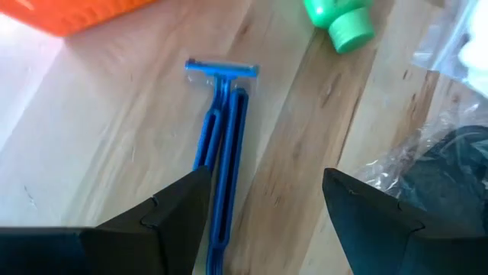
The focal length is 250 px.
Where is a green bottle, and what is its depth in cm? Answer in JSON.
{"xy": [338, 15], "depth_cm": 13.9}
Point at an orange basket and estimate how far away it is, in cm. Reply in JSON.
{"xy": [62, 17], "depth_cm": 12.6}
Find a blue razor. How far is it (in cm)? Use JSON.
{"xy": [224, 121], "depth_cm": 13.8}
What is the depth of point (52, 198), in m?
0.13
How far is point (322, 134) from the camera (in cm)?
14.7
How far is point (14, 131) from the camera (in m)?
0.13
